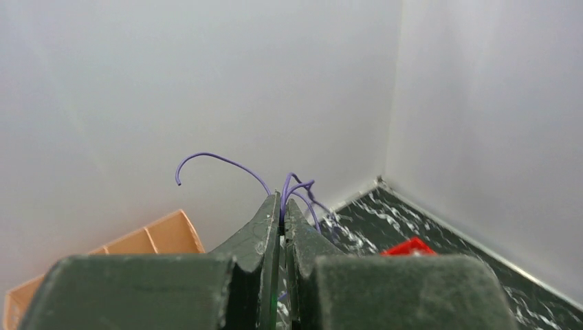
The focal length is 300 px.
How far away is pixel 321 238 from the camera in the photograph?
91mm

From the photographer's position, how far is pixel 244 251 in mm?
80

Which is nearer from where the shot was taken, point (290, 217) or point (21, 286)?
point (290, 217)

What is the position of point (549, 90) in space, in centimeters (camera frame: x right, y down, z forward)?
(53.1, -15.6, 59.2)

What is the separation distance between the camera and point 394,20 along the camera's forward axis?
81.6 centimetres

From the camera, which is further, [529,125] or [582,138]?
[529,125]

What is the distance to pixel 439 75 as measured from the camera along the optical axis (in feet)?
2.56

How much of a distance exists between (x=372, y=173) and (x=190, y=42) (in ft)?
2.48

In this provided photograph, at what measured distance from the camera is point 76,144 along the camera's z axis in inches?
20.90

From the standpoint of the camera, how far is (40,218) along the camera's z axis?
54.7 centimetres

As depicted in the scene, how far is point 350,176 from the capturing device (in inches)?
39.56

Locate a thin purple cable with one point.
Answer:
[238, 164]

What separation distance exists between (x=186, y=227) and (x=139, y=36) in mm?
401

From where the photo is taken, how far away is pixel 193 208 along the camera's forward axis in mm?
722

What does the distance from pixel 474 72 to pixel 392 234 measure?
48.3 cm

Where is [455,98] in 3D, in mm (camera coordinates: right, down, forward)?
(439, -179, 765)

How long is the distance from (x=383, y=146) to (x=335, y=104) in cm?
30.8

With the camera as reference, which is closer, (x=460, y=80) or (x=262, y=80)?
(x=262, y=80)
